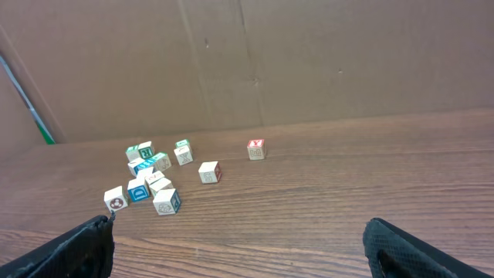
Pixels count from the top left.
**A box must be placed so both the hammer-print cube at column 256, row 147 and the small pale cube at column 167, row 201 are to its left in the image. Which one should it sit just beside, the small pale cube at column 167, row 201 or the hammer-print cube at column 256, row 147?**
the hammer-print cube

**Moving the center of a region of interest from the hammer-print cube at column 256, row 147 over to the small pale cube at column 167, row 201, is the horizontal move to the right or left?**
left

